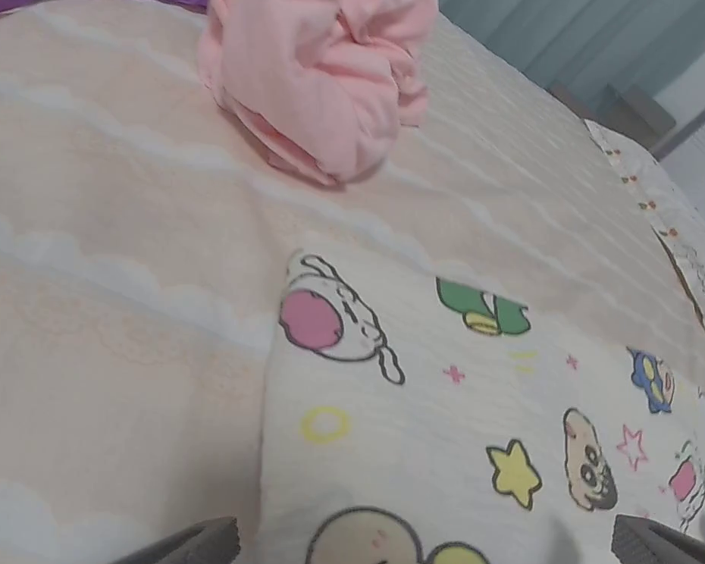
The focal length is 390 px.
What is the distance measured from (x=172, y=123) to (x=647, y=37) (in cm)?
175.9

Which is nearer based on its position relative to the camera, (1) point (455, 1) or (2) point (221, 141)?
(2) point (221, 141)

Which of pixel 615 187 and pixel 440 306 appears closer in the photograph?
pixel 440 306

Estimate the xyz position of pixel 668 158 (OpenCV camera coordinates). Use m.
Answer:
(1.056, -0.462, 1.059)

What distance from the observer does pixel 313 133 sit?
178 mm

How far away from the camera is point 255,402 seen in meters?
0.119

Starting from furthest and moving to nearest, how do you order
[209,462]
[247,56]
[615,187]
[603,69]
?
[603,69], [615,187], [247,56], [209,462]

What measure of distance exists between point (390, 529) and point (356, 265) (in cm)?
9.6

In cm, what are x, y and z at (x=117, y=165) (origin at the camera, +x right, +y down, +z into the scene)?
(-9.8, -4.9, 15.3)

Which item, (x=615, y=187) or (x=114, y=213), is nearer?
(x=114, y=213)

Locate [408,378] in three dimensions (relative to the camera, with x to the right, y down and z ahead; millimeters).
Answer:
(16, 28, 111)

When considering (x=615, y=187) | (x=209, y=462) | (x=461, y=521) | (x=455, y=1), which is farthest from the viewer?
(x=455, y=1)

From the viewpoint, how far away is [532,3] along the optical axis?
111.4cm

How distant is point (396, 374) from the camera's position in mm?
111

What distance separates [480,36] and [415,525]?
1537mm

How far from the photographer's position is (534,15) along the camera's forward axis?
1142mm

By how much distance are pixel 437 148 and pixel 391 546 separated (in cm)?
30.1

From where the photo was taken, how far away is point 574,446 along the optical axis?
121 millimetres

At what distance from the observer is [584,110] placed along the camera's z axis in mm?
1332

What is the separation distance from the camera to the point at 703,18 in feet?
3.207

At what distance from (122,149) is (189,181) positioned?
3.4 cm

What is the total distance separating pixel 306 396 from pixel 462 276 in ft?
0.472

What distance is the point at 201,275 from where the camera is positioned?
0.459 ft
